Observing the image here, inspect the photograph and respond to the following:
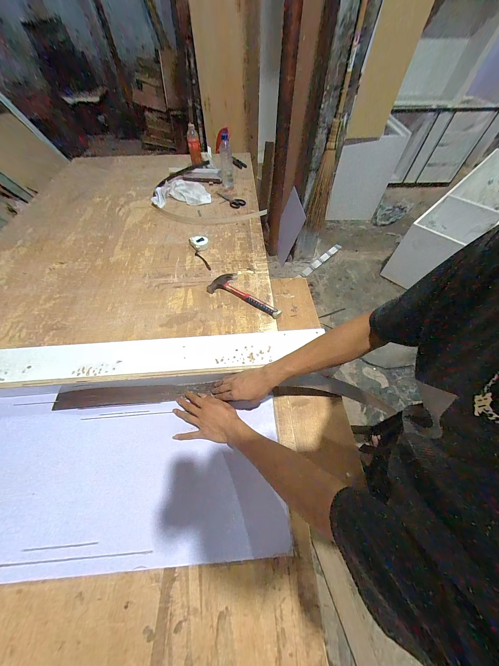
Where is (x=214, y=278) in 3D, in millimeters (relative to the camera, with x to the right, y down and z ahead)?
(-138, -213, 852)

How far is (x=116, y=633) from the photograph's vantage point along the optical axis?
1.177 ft

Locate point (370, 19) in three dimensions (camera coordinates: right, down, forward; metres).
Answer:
(0.585, -1.519, 1.063)

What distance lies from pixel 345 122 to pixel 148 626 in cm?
208.5

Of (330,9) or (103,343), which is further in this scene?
(330,9)

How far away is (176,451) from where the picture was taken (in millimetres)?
504

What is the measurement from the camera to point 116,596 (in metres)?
0.38

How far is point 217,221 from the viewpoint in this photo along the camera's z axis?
42.41 inches

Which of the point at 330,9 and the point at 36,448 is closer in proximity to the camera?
the point at 36,448

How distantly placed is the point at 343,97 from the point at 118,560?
2044mm

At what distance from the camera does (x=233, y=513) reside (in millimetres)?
439

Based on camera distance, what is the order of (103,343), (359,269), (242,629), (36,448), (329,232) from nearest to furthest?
(242,629)
(36,448)
(103,343)
(359,269)
(329,232)

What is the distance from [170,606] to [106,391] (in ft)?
1.47

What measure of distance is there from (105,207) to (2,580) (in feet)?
4.78

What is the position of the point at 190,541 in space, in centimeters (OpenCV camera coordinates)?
(-11.2, 39.6, 41.5)

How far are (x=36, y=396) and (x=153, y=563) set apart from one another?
506mm

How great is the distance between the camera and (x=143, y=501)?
457 mm

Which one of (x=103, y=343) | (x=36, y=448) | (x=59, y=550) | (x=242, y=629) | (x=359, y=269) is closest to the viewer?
(x=242, y=629)

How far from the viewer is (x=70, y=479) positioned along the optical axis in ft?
1.60

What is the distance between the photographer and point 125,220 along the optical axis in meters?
1.14

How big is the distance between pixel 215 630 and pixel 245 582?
7.1 centimetres

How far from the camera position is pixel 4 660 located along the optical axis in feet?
1.14

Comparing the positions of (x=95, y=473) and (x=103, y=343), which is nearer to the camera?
(x=95, y=473)
